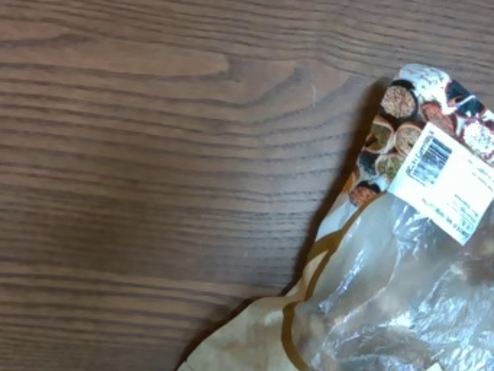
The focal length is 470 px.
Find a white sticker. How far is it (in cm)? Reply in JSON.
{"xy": [446, 183], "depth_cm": 21.6}
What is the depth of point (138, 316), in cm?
25.8
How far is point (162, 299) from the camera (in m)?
0.26
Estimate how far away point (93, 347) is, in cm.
25.7
